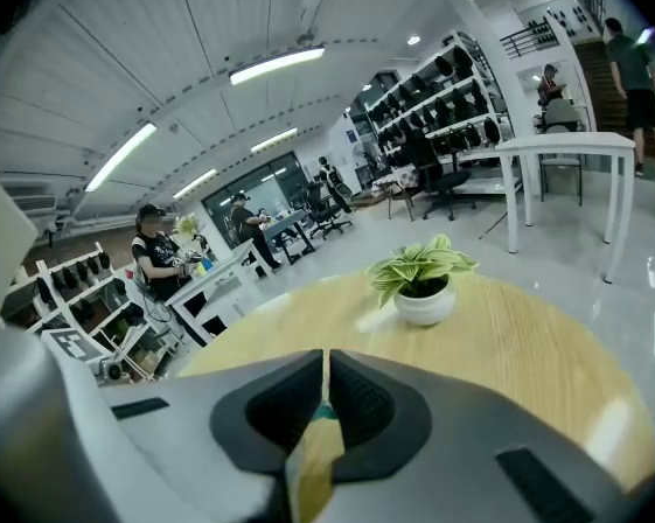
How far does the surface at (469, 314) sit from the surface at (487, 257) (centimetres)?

Roughly 144.3 cm

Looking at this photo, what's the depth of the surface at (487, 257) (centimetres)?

Roughly 108.5 cm

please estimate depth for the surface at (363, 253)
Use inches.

Roughly 84.6 in

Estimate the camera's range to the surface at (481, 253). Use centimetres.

Roughly 115.0 cm

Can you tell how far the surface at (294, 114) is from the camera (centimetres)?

Roughly 344.7 cm

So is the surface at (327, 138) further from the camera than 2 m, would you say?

Yes

